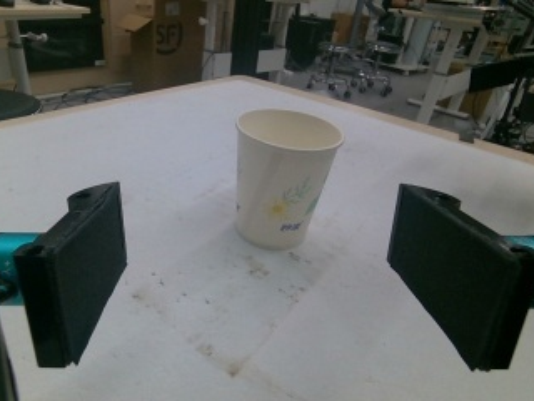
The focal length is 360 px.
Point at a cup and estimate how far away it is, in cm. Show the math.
Position in the image: (291, 136)
Endpoints: (288, 248), (290, 111)
Span in pixels = √((290 - 288)² + (248 - 111)²) = 137 px
Real span ≈ 9.6 cm
Distance = focal length × real span / span in pixels = 360 × 9.6 / 137 = 25.2 cm
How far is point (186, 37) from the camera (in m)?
2.598
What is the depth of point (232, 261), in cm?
24.0
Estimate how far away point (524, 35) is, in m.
1.398
